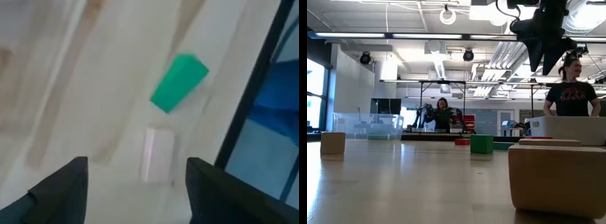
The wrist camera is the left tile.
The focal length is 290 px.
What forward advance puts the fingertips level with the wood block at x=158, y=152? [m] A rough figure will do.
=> 0.22 m
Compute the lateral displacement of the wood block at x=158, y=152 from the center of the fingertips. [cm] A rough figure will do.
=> 4 cm to the right
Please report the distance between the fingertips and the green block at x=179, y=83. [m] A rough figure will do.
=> 0.22 m
